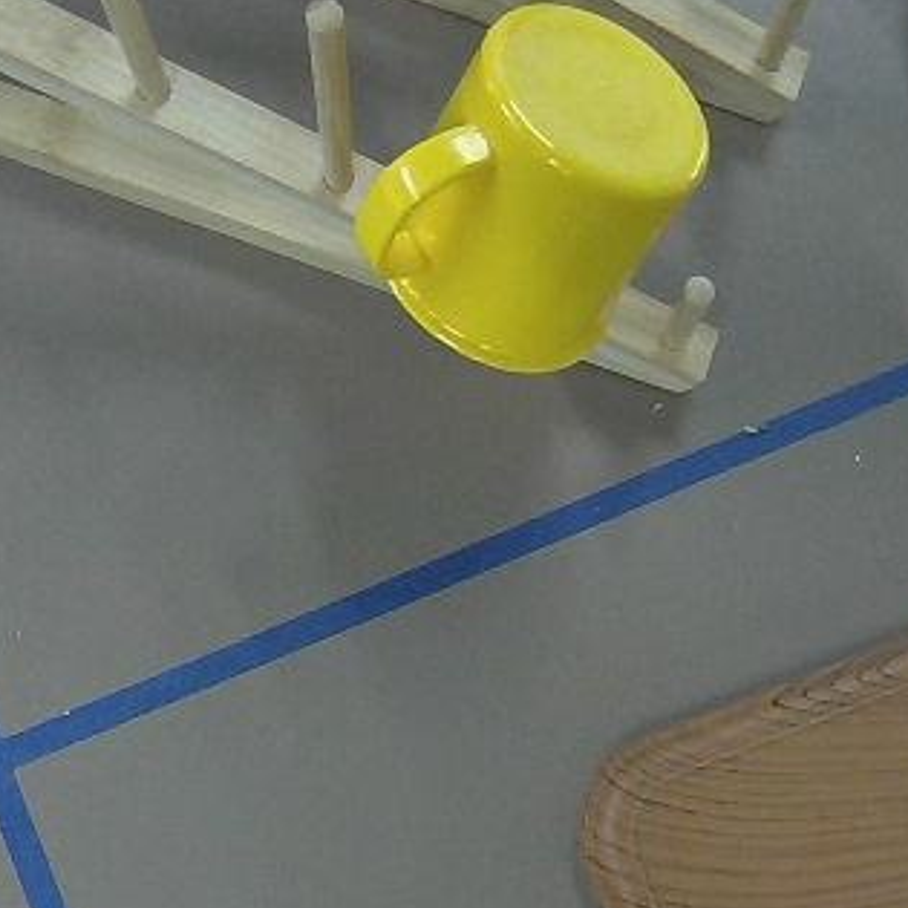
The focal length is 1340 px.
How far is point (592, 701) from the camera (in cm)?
41.8
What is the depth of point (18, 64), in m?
0.368
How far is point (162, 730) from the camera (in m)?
0.412
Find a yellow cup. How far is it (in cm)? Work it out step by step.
Location: (517, 220)
Edge pixels: (436, 335), (641, 43)
Size in the image = √((641 − 436)² + (335 − 43)²) = 357 px
True size ≈ 9.1 cm
Distance from the camera = focal length × true size / size in the image = 1340 × 9.1 / 357 = 34.2 cm
